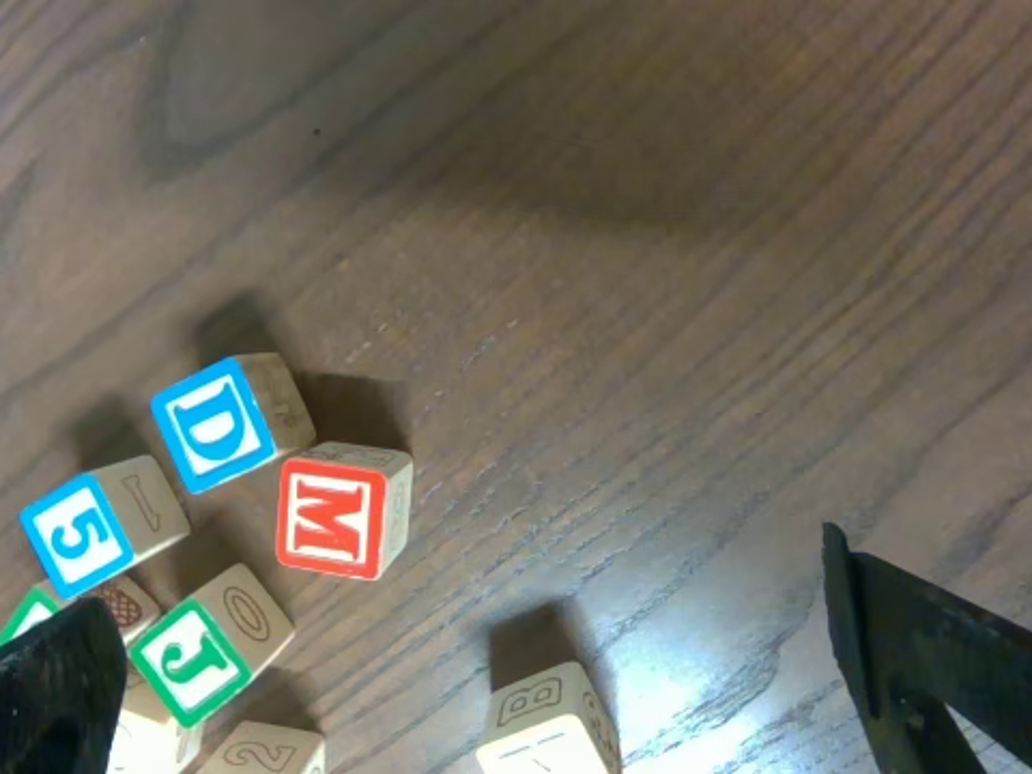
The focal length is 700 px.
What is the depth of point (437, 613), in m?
0.216
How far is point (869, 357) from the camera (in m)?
0.187
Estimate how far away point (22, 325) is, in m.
0.237
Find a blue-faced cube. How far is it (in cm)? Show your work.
Location: (233, 420)
Opposite edges: (169, 446), (295, 389)
Apparent span = √((295 − 169)² + (446 − 389)²) = 138 px
Real span ≈ 3.9 cm
Distance from the camera = focal length × real span ÷ apparent span = 700 × 3.9 ÷ 138 = 19.8 cm
